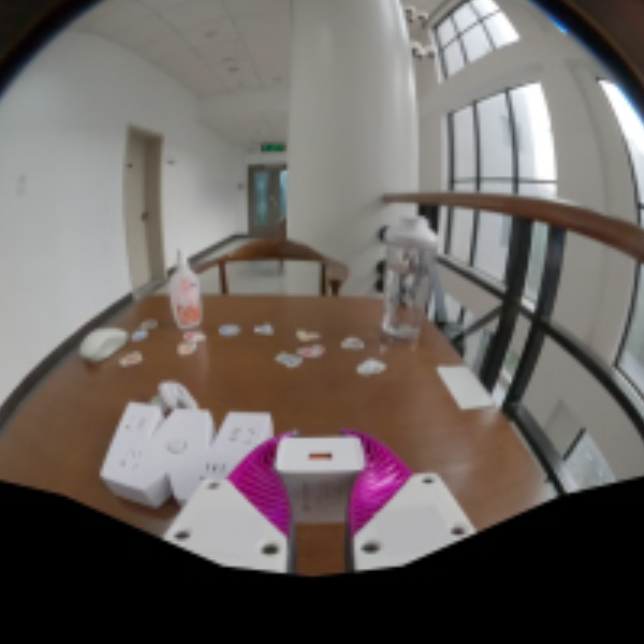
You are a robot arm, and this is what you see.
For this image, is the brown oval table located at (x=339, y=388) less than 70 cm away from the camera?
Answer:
yes
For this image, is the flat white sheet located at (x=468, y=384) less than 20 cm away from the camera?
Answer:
no
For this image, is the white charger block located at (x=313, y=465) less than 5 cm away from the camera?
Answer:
no
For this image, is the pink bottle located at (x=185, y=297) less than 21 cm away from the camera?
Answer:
no
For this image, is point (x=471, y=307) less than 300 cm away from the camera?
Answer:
no
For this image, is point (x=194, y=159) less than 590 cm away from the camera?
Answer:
yes
